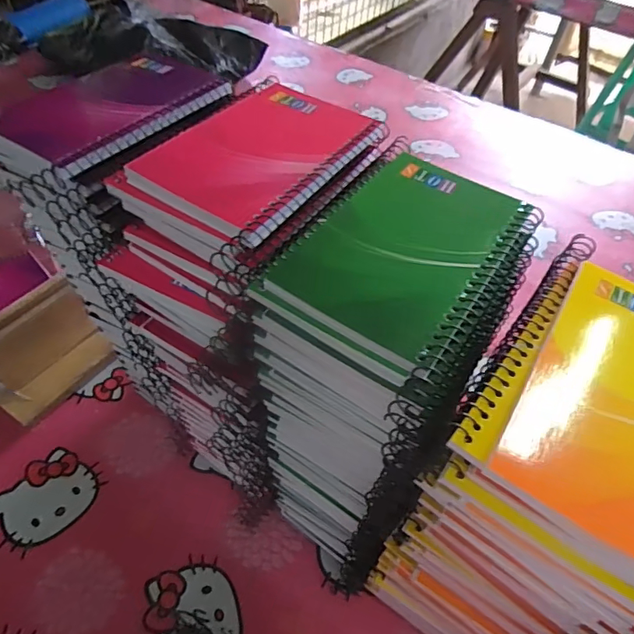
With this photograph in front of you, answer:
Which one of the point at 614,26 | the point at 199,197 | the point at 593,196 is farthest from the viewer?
the point at 614,26

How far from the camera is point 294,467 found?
0.333 meters

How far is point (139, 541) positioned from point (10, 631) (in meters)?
0.107

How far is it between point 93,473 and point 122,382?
101 millimetres

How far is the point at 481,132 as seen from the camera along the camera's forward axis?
3.035 ft

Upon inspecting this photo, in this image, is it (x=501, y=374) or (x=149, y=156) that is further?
(x=149, y=156)

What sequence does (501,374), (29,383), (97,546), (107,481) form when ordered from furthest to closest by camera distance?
(29,383) → (107,481) → (97,546) → (501,374)

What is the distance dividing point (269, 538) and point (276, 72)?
2.996 feet

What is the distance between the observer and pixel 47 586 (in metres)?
0.372

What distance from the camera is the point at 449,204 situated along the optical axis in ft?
0.850

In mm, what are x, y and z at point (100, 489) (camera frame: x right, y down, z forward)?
(-197, 157, 426)

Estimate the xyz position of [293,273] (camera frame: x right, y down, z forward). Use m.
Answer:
(-0.010, -0.018, 0.210)

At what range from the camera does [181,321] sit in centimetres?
29.2

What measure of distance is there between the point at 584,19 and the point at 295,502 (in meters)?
1.793

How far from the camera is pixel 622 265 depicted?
68.5cm

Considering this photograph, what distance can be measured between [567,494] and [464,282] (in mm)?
97

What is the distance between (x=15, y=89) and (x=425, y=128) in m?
0.784

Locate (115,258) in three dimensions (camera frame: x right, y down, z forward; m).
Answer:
(-0.110, -0.031, 0.266)

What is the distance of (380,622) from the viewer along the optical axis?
1.219 ft

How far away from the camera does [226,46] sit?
2.988ft

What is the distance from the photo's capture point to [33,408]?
0.458m

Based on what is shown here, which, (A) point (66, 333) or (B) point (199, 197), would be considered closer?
(B) point (199, 197)

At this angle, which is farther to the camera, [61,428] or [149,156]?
[61,428]
